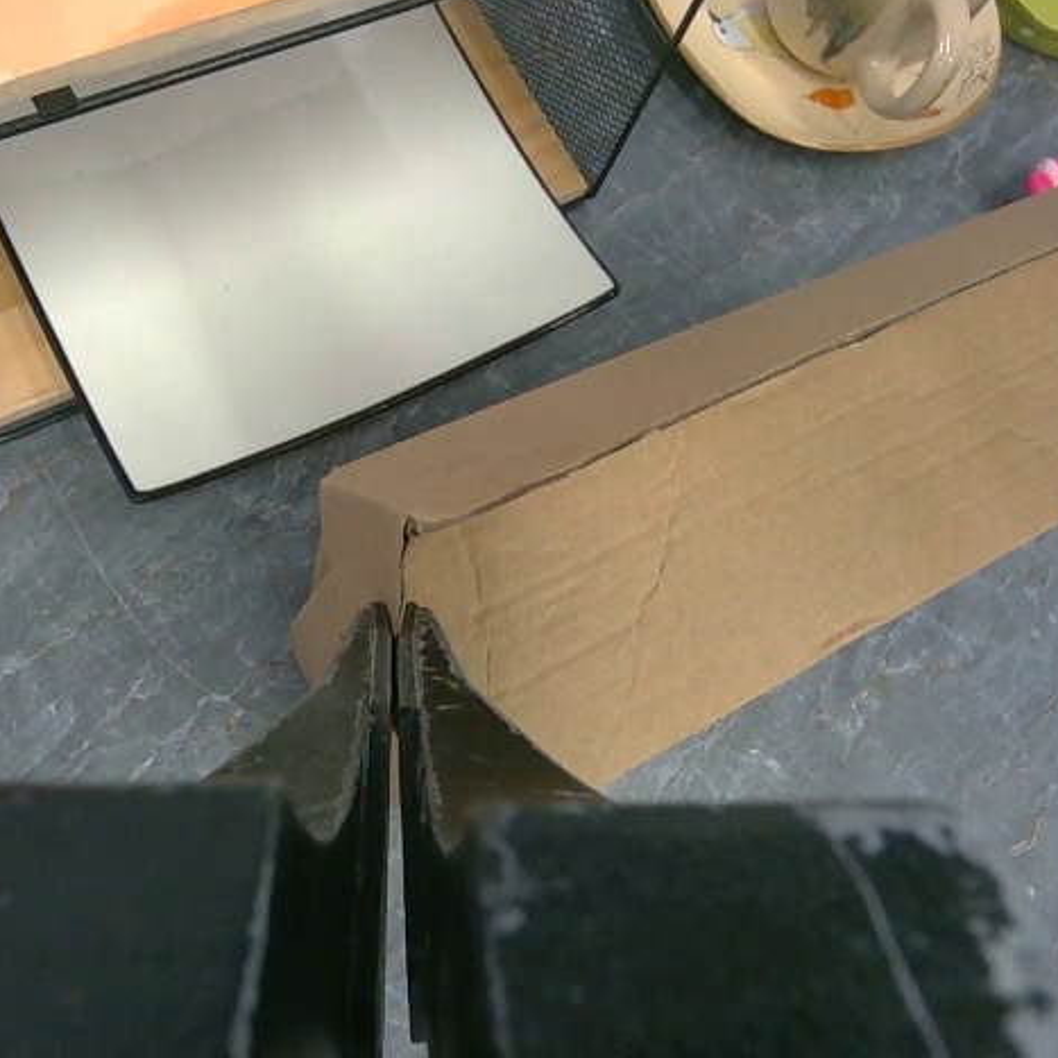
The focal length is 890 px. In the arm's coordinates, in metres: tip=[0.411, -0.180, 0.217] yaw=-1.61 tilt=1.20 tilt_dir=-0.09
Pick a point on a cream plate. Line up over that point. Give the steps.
Cream plate: at (807, 107)
Where the gripper would land: (338, 731)
Offset right in the picture ~ 0.230 m
Offset up in the picture ~ 0.306 m
Picture right, in the arm's axes = (cos(yaw), sin(yaw)) = (cos(-1.61), sin(-1.61)) = (-0.039, -0.999)
Picture up, in the arm's axes = (-sin(yaw), cos(yaw)) = (0.999, -0.039)
Move = offset right * picture right + offset up * picture up = 0.230 * (-0.039, -0.999) + 0.306 * (0.999, -0.039) = (0.297, -0.242) m
Target = tip + move = (0.411, -0.180) + (0.297, -0.242) = (0.708, -0.422) m
Distance to move = sqrt(0.297**2 + (-0.242)**2) = 0.383 m
Already lined up (within 0.02 m)? 0.383 >= 0.02, so no
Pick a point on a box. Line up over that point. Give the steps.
Box: at (646, 538)
Where the gripper would land: (338, 731)
Offset right in the picture ~ 0.053 m
Offset up in the picture ~ 0.023 m
Picture right, in the arm's axes = (cos(yaw), sin(yaw)) = (cos(-1.61), sin(-1.61)) = (-0.039, -0.999)
Picture up, in the arm's axes = (-sin(yaw), cos(yaw)) = (0.999, -0.039)
Move = offset right * picture right + offset up * picture up = 0.053 * (-0.039, -0.999) + 0.023 * (0.999, -0.039) = (0.021, -0.054) m
Target = tip + move = (0.411, -0.180) + (0.021, -0.054) = (0.432, -0.234) m
Distance to move = sqrt(0.021**2 + (-0.054)**2) = 0.058 m
Already lined up (within 0.02 m)? 0.058 >= 0.02, so no
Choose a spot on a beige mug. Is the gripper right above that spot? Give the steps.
Beige mug: at (857, 26)
Where the gripper would land: (338, 731)
Offset right in the picture ~ 0.228 m
Offset up in the picture ~ 0.310 m
Picture right, in the arm's axes = (cos(yaw), sin(yaw)) = (cos(-1.61), sin(-1.61)) = (-0.039, -0.999)
Picture up, in the arm's axes = (-sin(yaw), cos(yaw)) = (0.999, -0.039)
Move = offset right * picture right + offset up * picture up = 0.228 * (-0.039, -0.999) + 0.310 * (0.999, -0.039) = (0.301, -0.240) m
Target = tip + move = (0.411, -0.180) + (0.301, -0.240) = (0.712, -0.420) m
Distance to move = sqrt(0.301**2 + (-0.240)**2) = 0.385 m
Lined up (within 0.02 m)? 0.385 >= 0.02, so no
